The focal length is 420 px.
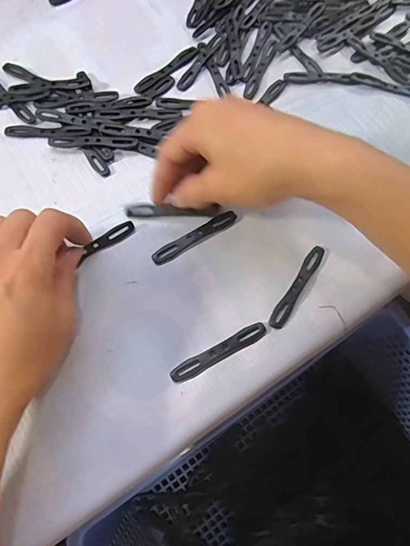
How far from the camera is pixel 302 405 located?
40.8 centimetres

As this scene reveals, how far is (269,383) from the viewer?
0.897 feet

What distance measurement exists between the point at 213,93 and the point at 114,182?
116 millimetres

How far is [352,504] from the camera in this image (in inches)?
15.17

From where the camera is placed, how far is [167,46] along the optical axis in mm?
365

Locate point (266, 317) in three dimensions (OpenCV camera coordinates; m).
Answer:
(0.042, 0.030, 0.282)

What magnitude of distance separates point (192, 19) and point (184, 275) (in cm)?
24.6

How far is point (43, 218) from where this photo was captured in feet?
0.81

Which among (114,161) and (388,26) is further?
(388,26)

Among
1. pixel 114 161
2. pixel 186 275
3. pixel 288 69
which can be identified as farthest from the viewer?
pixel 288 69

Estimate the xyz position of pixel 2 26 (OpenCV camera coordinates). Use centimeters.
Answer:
(-18.0, -21.9, 36.9)

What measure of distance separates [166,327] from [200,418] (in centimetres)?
6.3

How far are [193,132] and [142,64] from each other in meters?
0.16

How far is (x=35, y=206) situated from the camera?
0.31 metres

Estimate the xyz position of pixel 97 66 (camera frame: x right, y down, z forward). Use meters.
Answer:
(-0.092, -0.176, 0.355)

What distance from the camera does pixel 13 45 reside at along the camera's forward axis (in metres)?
0.36

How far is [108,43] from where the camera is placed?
364 mm

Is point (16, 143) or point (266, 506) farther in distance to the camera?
point (266, 506)

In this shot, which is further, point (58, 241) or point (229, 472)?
point (229, 472)

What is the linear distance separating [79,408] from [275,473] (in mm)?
221

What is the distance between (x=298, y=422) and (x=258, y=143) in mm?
289

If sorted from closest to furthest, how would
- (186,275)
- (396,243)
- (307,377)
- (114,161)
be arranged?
1. (396,243)
2. (186,275)
3. (114,161)
4. (307,377)

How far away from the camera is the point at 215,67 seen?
14.01 inches
